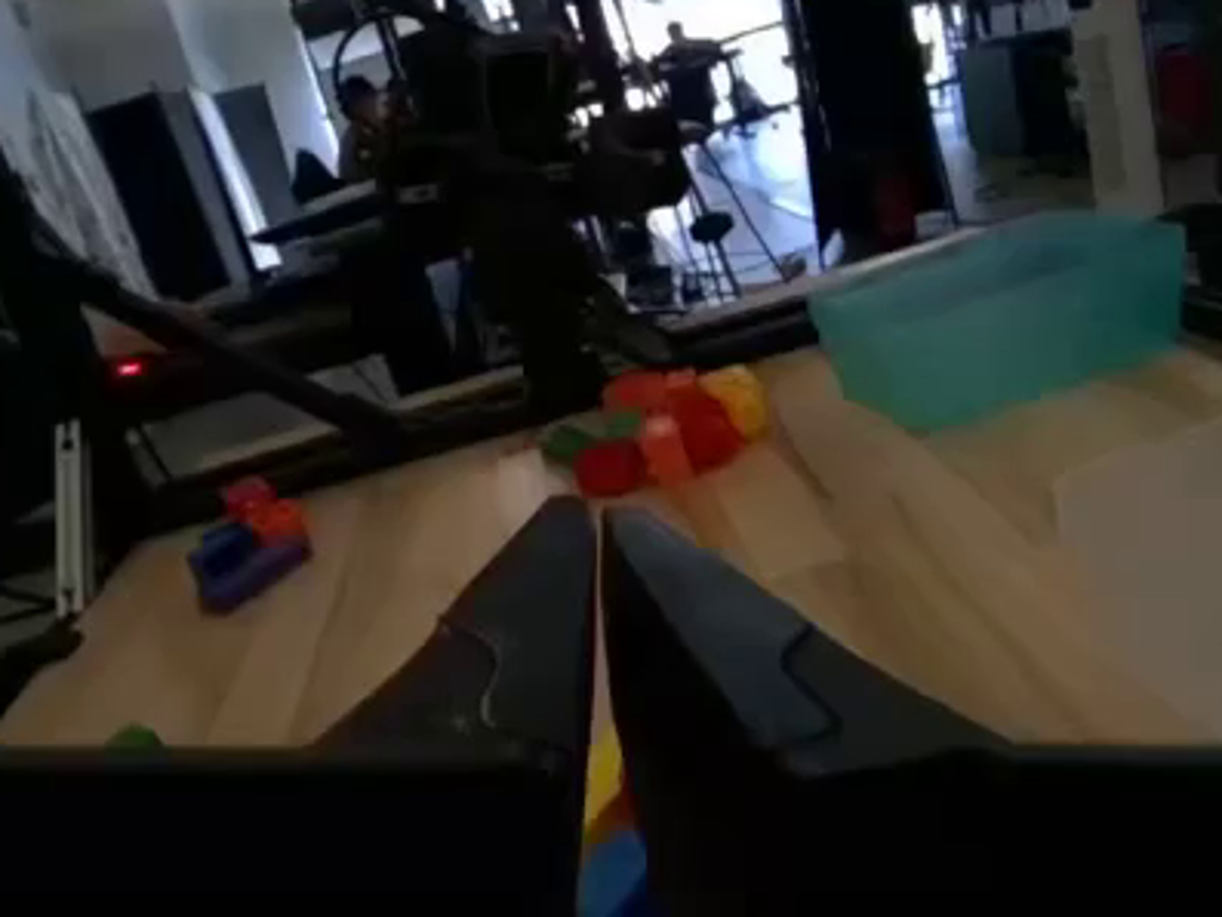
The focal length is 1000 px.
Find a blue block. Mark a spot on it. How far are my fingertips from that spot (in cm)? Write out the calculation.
Where the fingertips would meet: at (606, 538), depth ≈ 10.9 cm
Blue block: at (275, 558), depth ≈ 63.8 cm
Forward = object depth - fingertip depth = 63.8 - 10.9 = 52.9 cm
Right of the fingertips ≈ -15.9 cm
Down from the fingertips ≈ 10.3 cm
Total distance = √(forward² + right² + down²) = √(52.9² + (-15.9)² + 10.3²) = 56.2 cm
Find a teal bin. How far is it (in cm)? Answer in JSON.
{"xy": [1029, 312], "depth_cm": 54.4}
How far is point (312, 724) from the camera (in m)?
0.465
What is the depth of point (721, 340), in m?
0.767
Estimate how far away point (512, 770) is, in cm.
3.5
